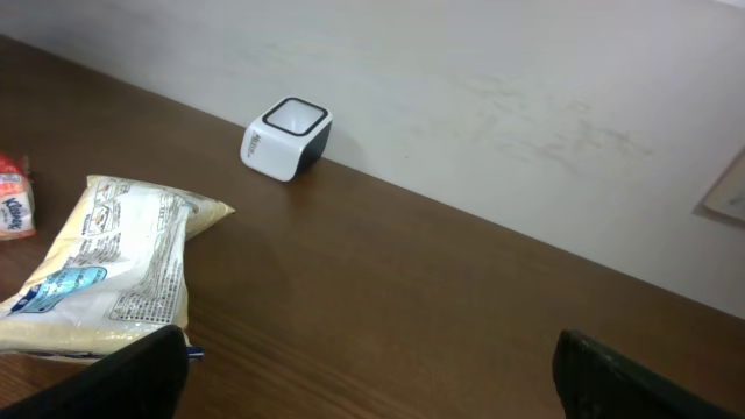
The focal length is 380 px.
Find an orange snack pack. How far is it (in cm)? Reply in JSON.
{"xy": [21, 208], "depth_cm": 31.0}
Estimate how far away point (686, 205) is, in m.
0.537
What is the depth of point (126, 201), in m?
0.314
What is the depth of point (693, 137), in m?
0.503
